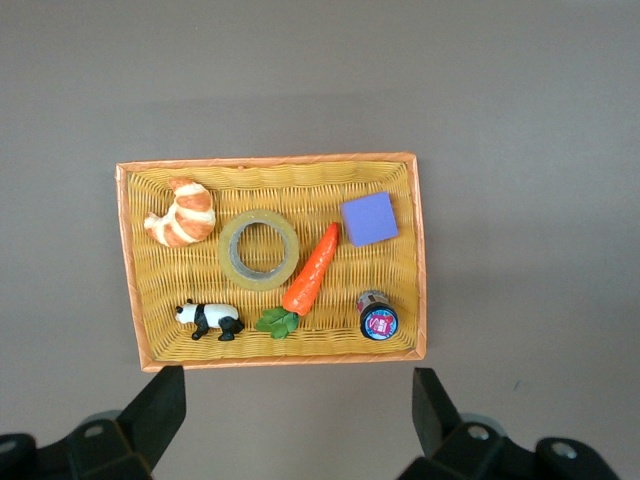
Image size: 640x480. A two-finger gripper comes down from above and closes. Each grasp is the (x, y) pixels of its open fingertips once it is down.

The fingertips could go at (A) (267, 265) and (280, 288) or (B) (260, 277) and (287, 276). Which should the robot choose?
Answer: A

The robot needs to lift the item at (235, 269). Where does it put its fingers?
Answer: [[227, 215], [249, 237]]

